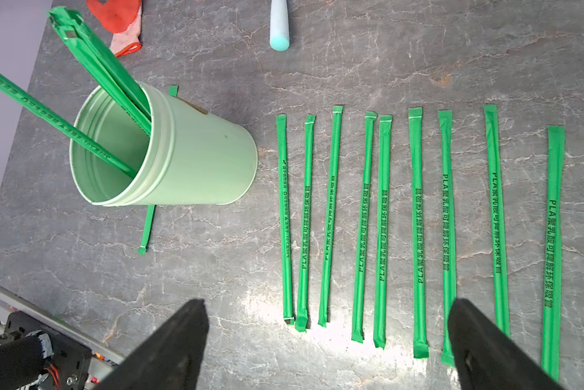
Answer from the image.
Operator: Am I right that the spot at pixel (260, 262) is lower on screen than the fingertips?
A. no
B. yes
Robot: A.
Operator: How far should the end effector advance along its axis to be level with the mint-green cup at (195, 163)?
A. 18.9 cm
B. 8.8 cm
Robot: A.
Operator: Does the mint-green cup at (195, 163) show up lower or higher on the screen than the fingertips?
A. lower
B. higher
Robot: B.
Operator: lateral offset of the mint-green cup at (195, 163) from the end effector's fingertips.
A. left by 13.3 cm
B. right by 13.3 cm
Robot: A.
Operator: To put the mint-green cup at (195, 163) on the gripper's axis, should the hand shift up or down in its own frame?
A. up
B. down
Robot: B.
